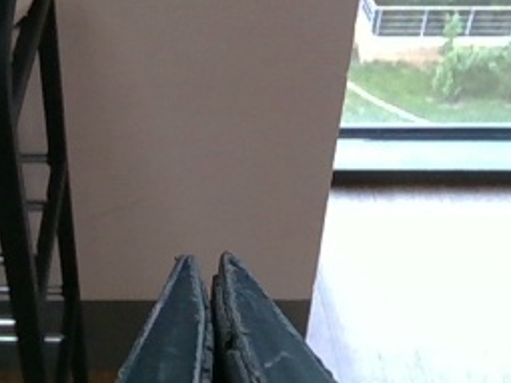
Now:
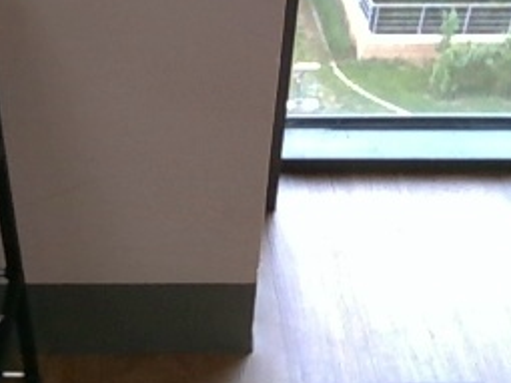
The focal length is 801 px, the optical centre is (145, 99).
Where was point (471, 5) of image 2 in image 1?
[474, 7]
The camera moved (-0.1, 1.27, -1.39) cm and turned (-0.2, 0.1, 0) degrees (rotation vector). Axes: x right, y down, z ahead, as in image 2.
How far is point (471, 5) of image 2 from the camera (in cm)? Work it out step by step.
Same point in image 1: (474, 7)
Lens distortion: small
With the camera's turn undone = (474, 7) rotated by (0.2, -0.1, 0) degrees = (473, 4)
Disparity in x = 473 − 471 = 2 px, too small to triangulate
Depth by eye ≈ 112.9 cm
